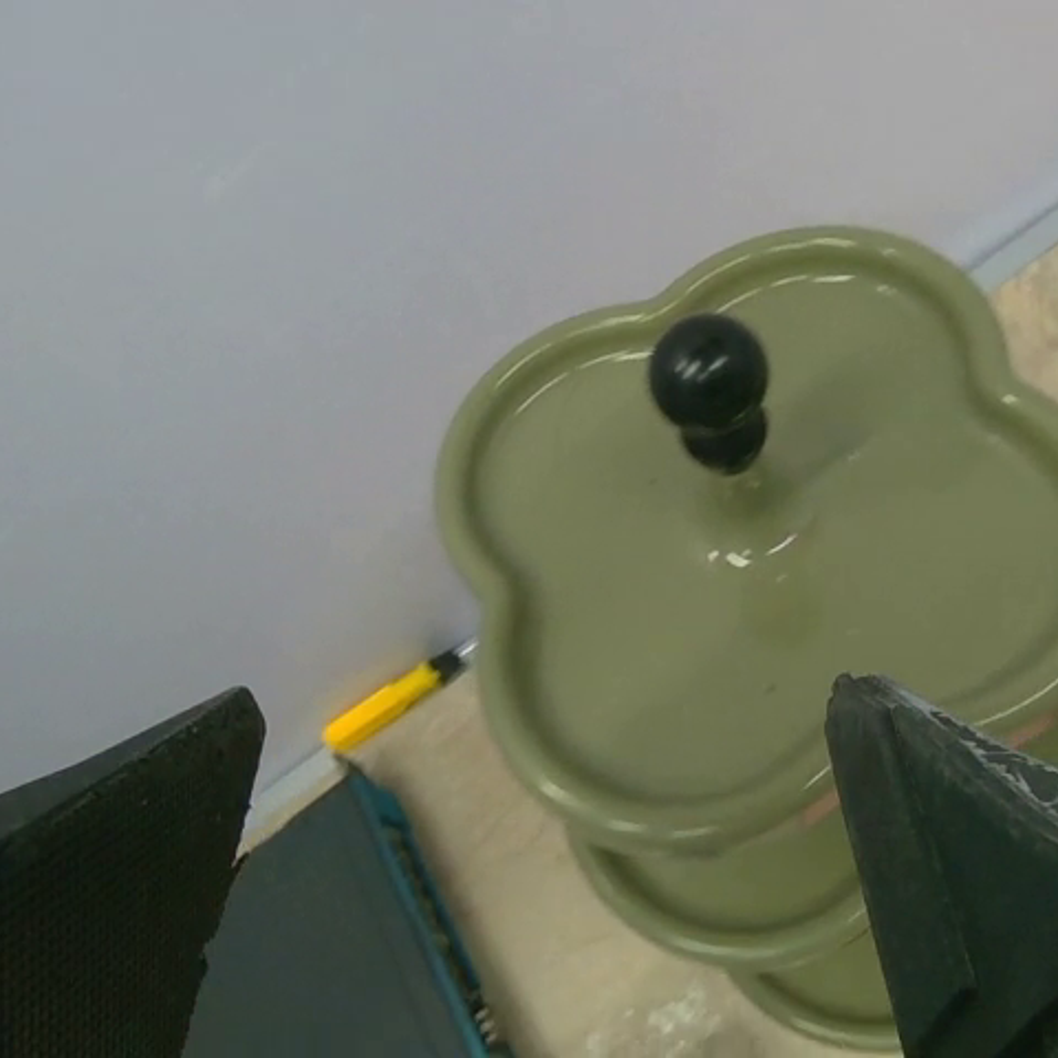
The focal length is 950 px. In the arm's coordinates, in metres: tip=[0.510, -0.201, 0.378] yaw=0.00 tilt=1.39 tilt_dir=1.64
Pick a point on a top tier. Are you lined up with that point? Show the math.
Top tier: pixel (895, 549)
Spot straight below the gripper: (709, 841)
Gap right in the image ≈ 0.054 m
Gap up in the image ≈ 0.077 m
Image right, in the arm's axes = (cos(yaw), sin(yaw)) = (cos(0.00), sin(0.00)) = (1.000, 0.000)
Image up, in the arm's axes = (-sin(yaw), cos(yaw)) = (0.000, 1.000)
Move = gap right × image right + gap up × image up = 0.054 × (1.000, 0.000) + 0.077 × (0.000, 1.000) = (0.054, 0.077) m
New position = tip + move = (0.510, -0.201) + (0.054, 0.077) = (0.564, -0.124) m
Length of the move = √(0.054² + 0.077²) = 0.094 m
Lined up (within 0.02 m)? 0.094 ≥ 0.02, so no
